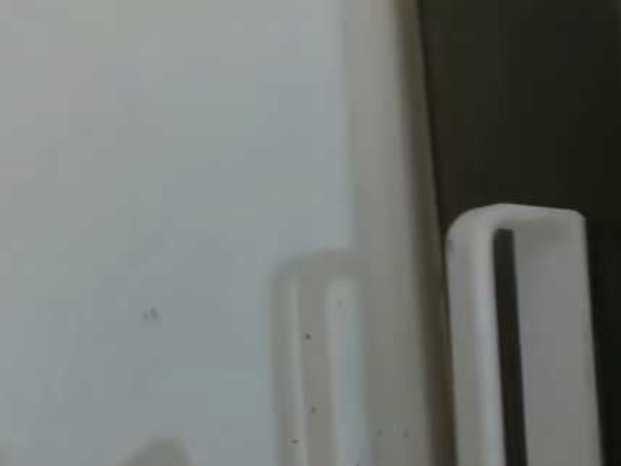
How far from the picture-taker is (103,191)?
0.217 m

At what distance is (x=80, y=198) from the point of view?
0.703 ft

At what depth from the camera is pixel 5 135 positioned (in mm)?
208

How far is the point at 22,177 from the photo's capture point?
0.208 metres

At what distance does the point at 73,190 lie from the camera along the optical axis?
214 mm

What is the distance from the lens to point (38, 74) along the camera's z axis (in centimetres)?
21.3

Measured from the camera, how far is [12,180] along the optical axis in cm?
20.7

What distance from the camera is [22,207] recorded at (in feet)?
0.680
